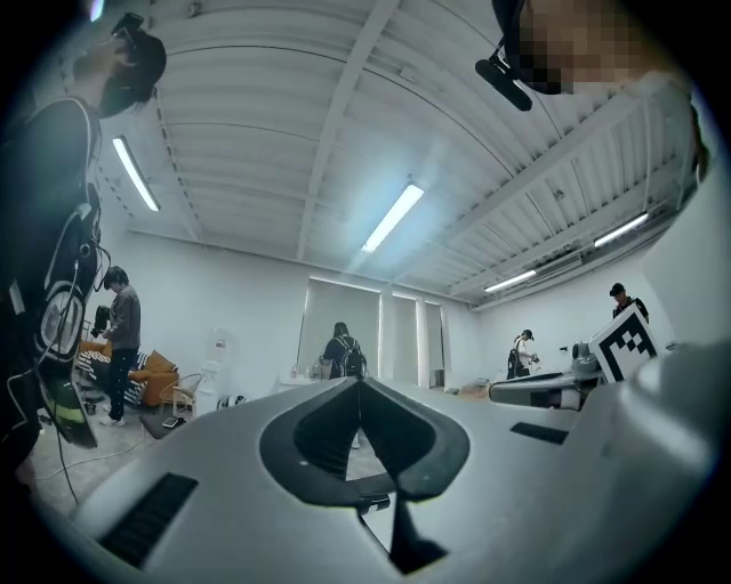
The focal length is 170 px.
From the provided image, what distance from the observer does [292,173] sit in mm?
1566

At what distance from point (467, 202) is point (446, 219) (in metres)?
0.379

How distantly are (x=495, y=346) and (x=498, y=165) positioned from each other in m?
4.693

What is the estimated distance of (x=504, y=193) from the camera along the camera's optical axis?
147.1 cm

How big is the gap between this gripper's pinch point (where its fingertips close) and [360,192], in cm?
207.1

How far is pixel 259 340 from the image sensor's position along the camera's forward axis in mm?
2423

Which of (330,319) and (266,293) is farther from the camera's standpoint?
(330,319)

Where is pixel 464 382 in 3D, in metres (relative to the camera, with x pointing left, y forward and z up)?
(-2.612, 3.789, -2.409)

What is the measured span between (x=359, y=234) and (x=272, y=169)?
4.732ft

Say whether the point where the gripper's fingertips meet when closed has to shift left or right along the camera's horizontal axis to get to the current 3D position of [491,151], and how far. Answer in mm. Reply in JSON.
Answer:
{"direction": "right", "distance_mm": 1231}

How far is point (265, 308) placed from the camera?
2.621 m

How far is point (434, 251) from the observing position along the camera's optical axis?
2495mm

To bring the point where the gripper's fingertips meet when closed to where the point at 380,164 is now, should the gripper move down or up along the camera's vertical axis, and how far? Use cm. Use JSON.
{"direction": "up", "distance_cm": 130.6}

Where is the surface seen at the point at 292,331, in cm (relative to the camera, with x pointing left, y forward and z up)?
(118.4, 271.9, -68.8)

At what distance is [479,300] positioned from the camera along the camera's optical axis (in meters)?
4.747

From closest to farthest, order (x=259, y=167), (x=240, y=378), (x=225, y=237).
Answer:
(x=259, y=167)
(x=240, y=378)
(x=225, y=237)

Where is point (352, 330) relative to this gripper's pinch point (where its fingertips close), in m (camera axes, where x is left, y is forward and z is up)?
(0.227, 3.134, -0.714)

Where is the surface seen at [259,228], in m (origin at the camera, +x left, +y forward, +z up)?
(1.617, 2.361, 0.965)

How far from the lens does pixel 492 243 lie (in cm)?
247.1

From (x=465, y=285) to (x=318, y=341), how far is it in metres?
3.518

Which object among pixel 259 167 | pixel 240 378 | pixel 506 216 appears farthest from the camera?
pixel 240 378

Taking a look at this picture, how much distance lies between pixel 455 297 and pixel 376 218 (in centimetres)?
338.7

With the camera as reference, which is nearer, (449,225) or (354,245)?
(449,225)

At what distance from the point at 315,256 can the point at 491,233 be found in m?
2.983

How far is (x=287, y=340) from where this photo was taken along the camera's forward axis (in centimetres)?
262.8

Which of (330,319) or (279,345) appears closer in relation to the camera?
(279,345)

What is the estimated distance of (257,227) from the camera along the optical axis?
2.338m
